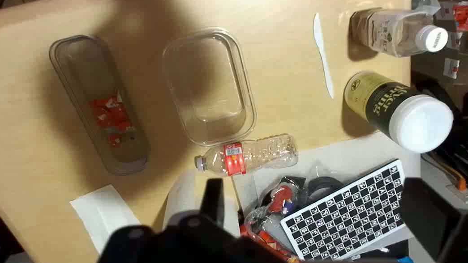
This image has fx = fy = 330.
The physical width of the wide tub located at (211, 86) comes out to 146 millimetres.
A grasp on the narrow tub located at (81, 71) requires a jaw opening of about 106 millimetres.
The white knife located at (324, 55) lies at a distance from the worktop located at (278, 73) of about 92 millimetres.
